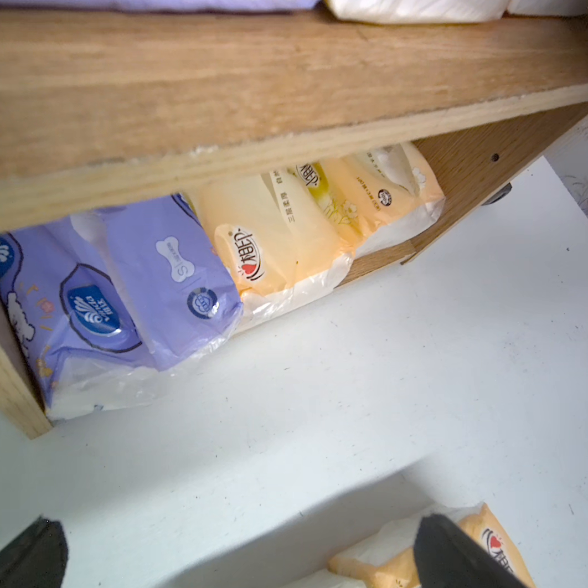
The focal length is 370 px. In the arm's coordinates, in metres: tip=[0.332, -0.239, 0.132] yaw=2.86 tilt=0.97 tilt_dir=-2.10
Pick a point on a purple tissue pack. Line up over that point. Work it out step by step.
Purple tissue pack: at (114, 282)
Spot straight below the gripper: (169, 526)
Gap right in the picture ≈ -0.042 m
Gap up in the picture ≈ 0.088 m
Picture right, in the arm's axes = (cos(yaw), sin(yaw)) = (cos(2.86), sin(2.86)) = (-0.961, 0.278)
Picture up, in the arm's axes = (-sin(yaw), cos(yaw)) = (-0.278, -0.961)
Move = gap right · picture right + gap up · picture up = -0.042 · (-0.961, 0.278) + 0.088 · (-0.278, -0.961) = (0.016, -0.096) m
Goal = tip + move = (0.332, -0.239) + (0.016, -0.096) = (0.348, -0.335) m
Distance to move = √(0.016² + (-0.096)²) = 0.097 m
Lined up to begin with (within 0.02 m)? 0.097 ≥ 0.02, so no
